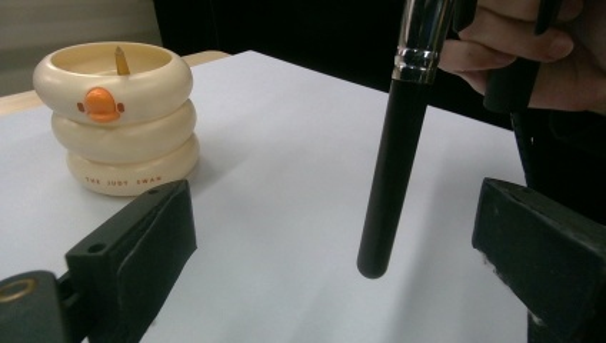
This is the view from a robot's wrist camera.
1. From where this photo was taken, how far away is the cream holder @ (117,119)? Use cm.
20.5 centimetres
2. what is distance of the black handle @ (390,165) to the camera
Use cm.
10.1 centimetres
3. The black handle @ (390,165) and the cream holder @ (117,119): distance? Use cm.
18.7 centimetres
